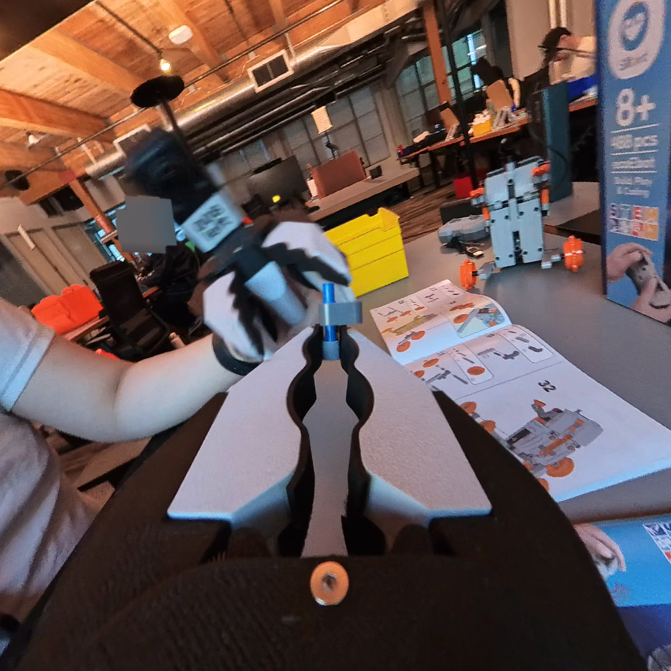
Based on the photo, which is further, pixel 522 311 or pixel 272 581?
pixel 522 311

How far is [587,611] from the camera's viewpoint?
1.87 inches

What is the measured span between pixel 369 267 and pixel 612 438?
436 millimetres

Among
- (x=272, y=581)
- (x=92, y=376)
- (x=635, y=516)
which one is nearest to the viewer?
(x=272, y=581)

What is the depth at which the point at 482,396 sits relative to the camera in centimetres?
26.0

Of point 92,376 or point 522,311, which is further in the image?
point 92,376

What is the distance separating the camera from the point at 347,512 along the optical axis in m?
0.218

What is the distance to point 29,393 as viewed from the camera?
354 millimetres

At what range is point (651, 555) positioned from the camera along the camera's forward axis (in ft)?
0.443

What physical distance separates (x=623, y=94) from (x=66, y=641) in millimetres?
359

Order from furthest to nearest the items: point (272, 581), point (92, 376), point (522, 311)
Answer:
point (92, 376) → point (522, 311) → point (272, 581)

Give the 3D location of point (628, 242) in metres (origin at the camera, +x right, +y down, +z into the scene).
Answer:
(0.232, -0.073, 0.263)

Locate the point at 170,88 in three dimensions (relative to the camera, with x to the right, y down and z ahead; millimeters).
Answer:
(-1213, -1813, 2545)

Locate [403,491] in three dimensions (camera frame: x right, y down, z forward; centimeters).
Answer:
(1.4, 3.2, 6.6)

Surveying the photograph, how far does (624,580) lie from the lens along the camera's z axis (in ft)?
0.432

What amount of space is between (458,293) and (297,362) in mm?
381

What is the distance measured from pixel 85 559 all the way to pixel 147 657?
0.024 m

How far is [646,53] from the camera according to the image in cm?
20.6

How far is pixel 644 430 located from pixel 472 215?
0.518 meters

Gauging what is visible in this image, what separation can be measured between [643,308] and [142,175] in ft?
1.277

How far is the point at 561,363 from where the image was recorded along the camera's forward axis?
10.17 inches

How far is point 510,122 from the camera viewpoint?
305.3cm
